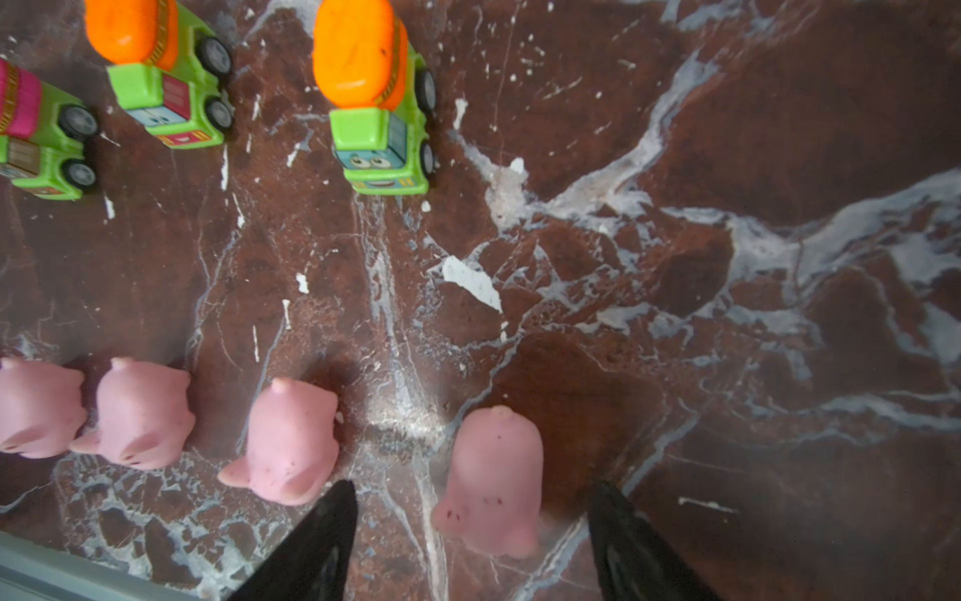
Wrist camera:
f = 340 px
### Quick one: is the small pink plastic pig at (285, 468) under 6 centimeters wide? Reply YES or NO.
YES.

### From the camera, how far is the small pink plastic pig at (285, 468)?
Seen from the camera, the small pink plastic pig at (285, 468) lies at a depth of 12.2 centimeters.

